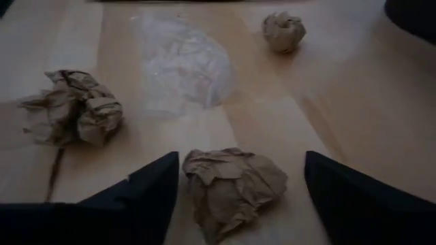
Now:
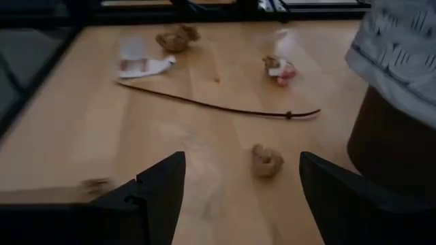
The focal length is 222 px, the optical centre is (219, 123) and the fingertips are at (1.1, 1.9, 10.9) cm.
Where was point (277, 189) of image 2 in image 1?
[301, 62]
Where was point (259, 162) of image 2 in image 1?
[274, 27]
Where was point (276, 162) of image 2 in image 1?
[297, 27]
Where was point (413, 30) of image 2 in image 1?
out of view
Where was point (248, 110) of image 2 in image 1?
out of view
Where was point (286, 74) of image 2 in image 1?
out of view
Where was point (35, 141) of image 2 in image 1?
out of view
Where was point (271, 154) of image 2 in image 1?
[288, 18]
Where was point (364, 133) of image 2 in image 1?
out of view
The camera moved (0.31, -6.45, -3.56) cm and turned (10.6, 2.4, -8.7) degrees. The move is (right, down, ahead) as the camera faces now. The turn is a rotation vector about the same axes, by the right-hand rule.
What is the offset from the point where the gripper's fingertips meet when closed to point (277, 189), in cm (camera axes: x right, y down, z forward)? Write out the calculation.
Match in image 1: (301, 62)
Lens distortion: small
With the camera's turn undone = (301, 62) rotated by (-10.6, -2.4, 8.7) degrees = (293, 117)
Disparity in y = 117 - 189 = -72 px
Pixels from centre = 117 - 123 = -6 px
Depth = (focal length * move down - pixels from centre * move ahead) / disparity = (222 * (-6.45) - (-6) * (-3.56)) / (-72) = (-1431.9 - 21.36) / (-72) = -1453.26 / (-72) = 20.2 cm
Right of the camera = (x - centre x) * depth / focal length = (277 - 219) * 20.2 / 222 = 5.3 cm
Down from the camera = (y - centre y) * depth / focal length = (189 - 123) * 20.2 / 222 = 6.0 cm
Offset = (right, down, depth) - fingertips = (5.3, 6.0, 20.2) - (1.1, 1.9, 10.9) = (4.2, 4.1, 9.3) cm
Would closing now pinch that exact spot? no
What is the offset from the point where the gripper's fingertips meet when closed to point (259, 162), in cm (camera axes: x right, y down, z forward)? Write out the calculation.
Match in image 1: (274, 27)
Lens distortion: small
With the camera's turn undone = (274, 27) rotated by (-10.6, -2.4, 8.7) degrees = (271, 81)
Disparity in y = 81 - 162 = -81 px
Pixels from centre = 81 - 123 = -42 px
Depth = (focal length * move down - pixels from centre * move ahead) / disparity = (222 * (-6.45) - (-42) * (-3.56)) / (-81) = (-1431.9 - 149.52) / (-81) = -1581.42 / (-81) = 19.5 cm
Right of the camera = (x - centre x) * depth / focal length = (259 - 219) * 19.5 / 222 = 3.5 cm
Down from the camera = (y - centre y) * depth / focal length = (162 - 123) * 19.5 / 222 = 3.4 cm
Offset = (right, down, depth) - fingertips = (3.5, 3.4, 19.5) - (1.1, 1.9, 10.9) = (2.4, 1.5, 8.6) cm
Would closing now pinch that exact spot? no
